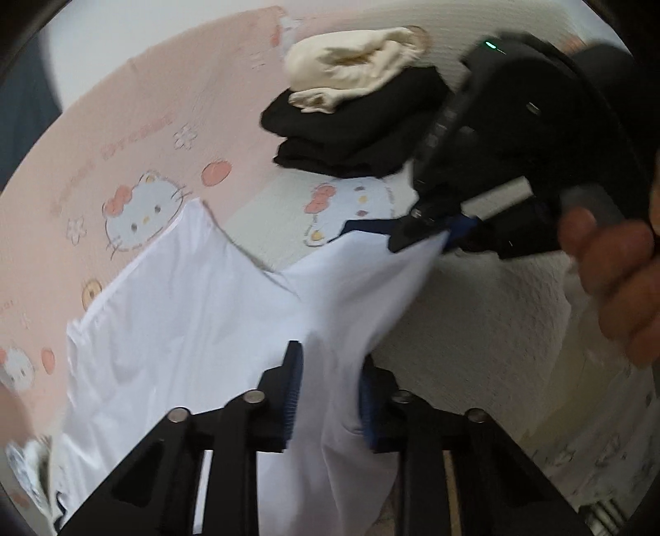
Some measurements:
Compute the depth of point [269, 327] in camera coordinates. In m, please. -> 0.164
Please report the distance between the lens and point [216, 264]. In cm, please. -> 23.1
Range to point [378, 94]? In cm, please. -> 23.5
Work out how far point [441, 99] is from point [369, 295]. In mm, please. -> 314
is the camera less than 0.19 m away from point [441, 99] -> No
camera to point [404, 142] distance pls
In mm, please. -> 241
